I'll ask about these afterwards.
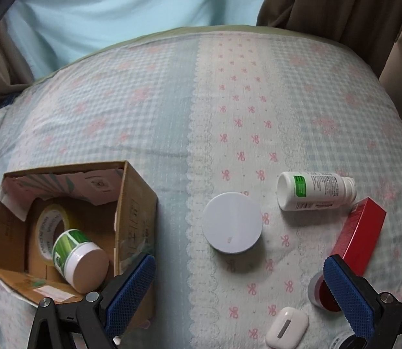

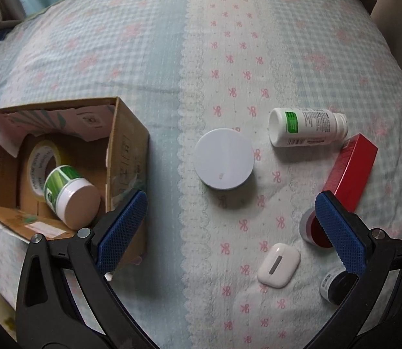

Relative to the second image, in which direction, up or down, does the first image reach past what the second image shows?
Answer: Up
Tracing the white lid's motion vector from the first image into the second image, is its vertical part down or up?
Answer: Up
